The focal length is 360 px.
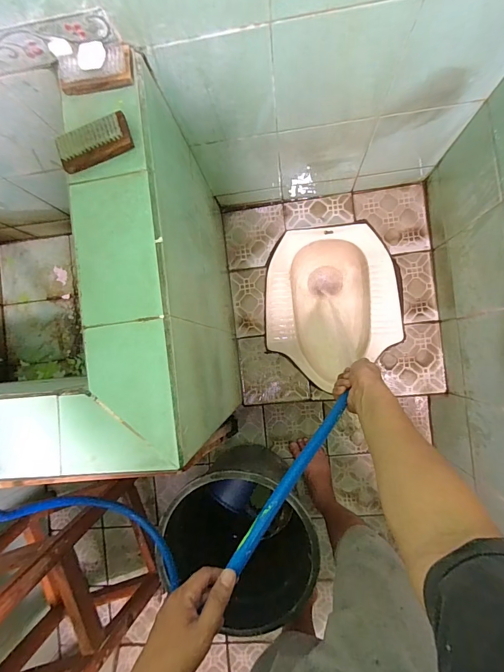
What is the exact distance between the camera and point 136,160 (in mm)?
489

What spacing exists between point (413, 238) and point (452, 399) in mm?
473

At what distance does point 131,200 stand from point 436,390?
0.937 metres

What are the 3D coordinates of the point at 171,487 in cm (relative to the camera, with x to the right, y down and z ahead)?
(-28.7, 54.0, 127.5)

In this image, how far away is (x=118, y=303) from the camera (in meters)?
0.486

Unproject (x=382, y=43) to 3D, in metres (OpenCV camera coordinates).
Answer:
(0.199, -0.447, 0.548)

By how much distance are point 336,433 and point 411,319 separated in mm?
451

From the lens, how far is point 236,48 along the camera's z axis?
0.522 meters

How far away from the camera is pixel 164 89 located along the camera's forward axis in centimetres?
59.4

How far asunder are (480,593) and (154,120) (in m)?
0.650

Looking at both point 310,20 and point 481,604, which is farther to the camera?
point 310,20

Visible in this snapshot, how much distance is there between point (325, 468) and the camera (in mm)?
1174

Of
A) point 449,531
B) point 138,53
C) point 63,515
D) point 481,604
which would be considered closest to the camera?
point 481,604

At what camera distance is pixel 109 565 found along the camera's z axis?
132.3 cm

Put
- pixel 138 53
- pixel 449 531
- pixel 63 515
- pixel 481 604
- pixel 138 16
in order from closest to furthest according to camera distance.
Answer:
pixel 481 604 < pixel 449 531 < pixel 138 16 < pixel 138 53 < pixel 63 515

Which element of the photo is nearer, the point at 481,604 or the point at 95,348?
the point at 481,604

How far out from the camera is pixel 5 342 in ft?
3.920

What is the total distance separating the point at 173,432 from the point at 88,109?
465 mm

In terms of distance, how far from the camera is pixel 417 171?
3.409ft

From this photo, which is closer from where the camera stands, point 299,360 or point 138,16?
point 138,16

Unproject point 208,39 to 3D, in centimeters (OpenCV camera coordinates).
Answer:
(-6.1, -41.8, 50.6)

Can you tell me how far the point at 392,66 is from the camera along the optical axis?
0.596m

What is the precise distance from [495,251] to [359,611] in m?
0.701
